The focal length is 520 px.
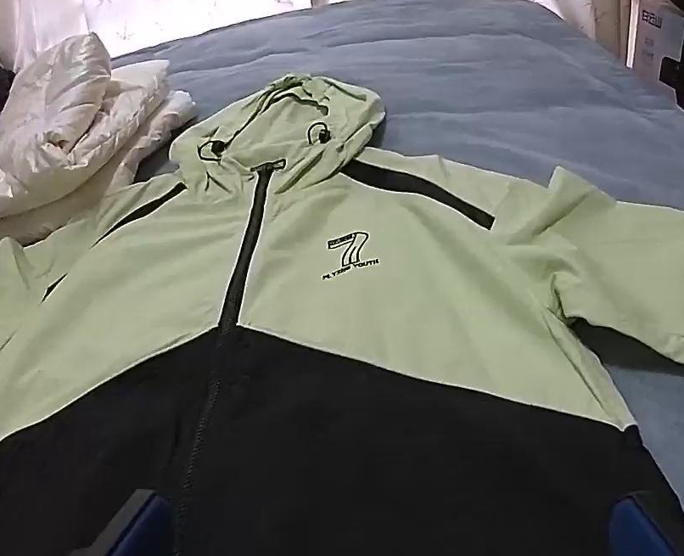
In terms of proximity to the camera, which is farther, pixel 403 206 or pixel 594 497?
pixel 403 206

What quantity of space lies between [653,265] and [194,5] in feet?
4.426

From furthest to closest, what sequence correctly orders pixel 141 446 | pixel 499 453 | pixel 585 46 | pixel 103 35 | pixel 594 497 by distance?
pixel 103 35
pixel 585 46
pixel 141 446
pixel 499 453
pixel 594 497

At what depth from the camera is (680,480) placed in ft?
0.777

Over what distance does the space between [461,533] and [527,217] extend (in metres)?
0.299

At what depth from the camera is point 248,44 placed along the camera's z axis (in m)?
1.061

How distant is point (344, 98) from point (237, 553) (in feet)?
2.015

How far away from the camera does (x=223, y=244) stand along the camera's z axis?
0.497m

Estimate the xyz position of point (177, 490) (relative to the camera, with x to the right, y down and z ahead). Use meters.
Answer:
(-0.104, 0.127, 0.289)

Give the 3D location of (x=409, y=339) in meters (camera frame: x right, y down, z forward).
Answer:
(0.048, 0.044, 0.363)

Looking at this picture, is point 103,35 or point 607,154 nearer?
point 607,154

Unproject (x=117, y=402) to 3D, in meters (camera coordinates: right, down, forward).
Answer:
(-0.170, 0.088, 0.354)

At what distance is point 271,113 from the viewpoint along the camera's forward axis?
70.9 centimetres

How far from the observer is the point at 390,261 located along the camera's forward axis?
43.7cm

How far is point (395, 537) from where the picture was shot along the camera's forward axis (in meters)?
0.245

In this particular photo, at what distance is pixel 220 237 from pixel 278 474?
0.281 meters

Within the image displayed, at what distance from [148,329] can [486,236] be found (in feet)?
0.975

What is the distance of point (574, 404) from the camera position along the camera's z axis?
0.287 m

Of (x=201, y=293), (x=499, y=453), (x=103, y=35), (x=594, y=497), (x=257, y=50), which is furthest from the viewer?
(x=103, y=35)

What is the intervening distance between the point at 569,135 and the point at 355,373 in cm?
42.4

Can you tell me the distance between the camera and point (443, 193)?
0.502 meters

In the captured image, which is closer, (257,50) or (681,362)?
(681,362)

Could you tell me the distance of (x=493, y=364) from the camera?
33.1cm
